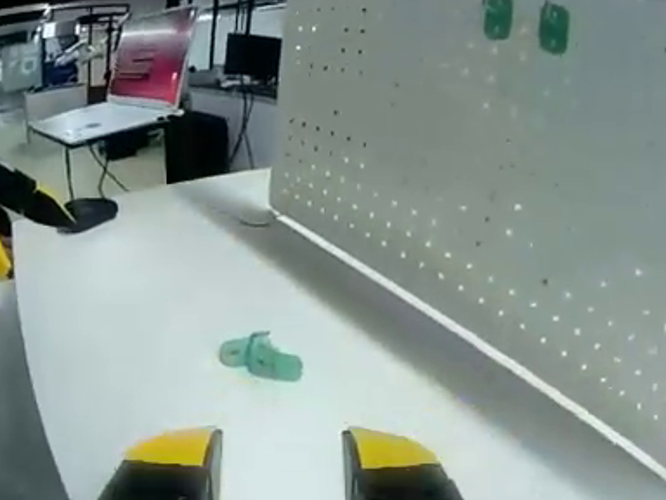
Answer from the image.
What's the distance to the spot at (373, 202) from the camera position? Give it in centimeters. Round it. -> About 42 cm from the camera.
Compare the spot at (243, 191) with the spot at (415, 94): which one is closer to the camera? -> The spot at (415, 94), I think.
Report the depth value at the spot at (172, 448). Give it in centimeters. Round it. -> I'd estimate 8 cm.
From the camera's point of view, is the spot at (503, 162) or the spot at (207, 210) farther away? -> That would be the spot at (207, 210).
